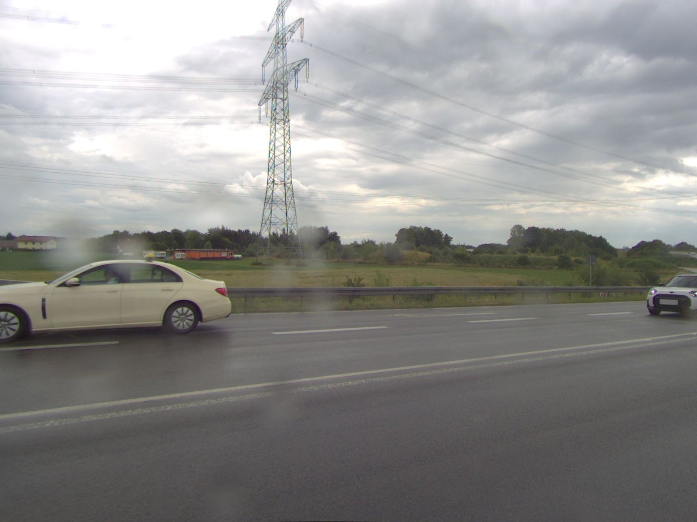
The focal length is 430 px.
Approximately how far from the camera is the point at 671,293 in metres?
16.4

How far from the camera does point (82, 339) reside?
7.45 metres

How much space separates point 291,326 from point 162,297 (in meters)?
2.78

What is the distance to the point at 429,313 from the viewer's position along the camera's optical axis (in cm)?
1271

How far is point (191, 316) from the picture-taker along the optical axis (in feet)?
28.5

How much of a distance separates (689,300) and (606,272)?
56.0 m

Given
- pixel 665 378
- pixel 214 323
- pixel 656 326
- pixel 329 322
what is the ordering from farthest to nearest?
1. pixel 656 326
2. pixel 329 322
3. pixel 214 323
4. pixel 665 378

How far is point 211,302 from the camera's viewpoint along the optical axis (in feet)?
29.1

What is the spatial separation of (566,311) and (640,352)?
7.61 m

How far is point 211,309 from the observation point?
8875 mm

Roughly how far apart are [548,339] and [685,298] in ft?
35.8

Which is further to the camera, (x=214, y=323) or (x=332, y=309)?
(x=332, y=309)

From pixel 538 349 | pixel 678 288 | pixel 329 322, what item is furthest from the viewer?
pixel 678 288

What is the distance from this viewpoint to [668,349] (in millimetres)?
8234

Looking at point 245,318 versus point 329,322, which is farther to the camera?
point 329,322

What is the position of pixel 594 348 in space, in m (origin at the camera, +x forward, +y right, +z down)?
(8.02, 4.47, 1.54)

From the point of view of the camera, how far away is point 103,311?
7.81m

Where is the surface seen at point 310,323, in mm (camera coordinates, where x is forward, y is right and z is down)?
(10165, -904, 1443)

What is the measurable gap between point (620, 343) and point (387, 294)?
867 centimetres

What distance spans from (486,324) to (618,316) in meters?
5.61

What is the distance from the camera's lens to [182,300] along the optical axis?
8537 millimetres

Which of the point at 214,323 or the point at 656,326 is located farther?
the point at 656,326

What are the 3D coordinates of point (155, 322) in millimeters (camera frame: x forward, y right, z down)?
(8331, -3830, 1165)
